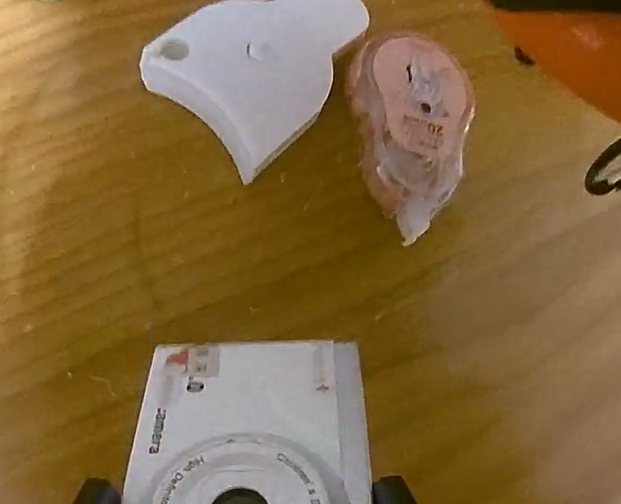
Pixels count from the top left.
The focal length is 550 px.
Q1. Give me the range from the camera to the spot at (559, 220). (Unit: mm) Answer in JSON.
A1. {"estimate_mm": 217}

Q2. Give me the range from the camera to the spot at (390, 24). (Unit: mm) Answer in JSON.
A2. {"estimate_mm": 212}

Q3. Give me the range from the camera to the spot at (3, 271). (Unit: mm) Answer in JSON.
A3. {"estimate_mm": 149}

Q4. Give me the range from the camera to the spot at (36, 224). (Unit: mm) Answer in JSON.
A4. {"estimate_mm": 155}

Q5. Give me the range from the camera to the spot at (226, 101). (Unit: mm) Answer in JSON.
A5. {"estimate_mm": 161}

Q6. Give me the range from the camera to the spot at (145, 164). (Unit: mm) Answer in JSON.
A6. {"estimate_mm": 170}

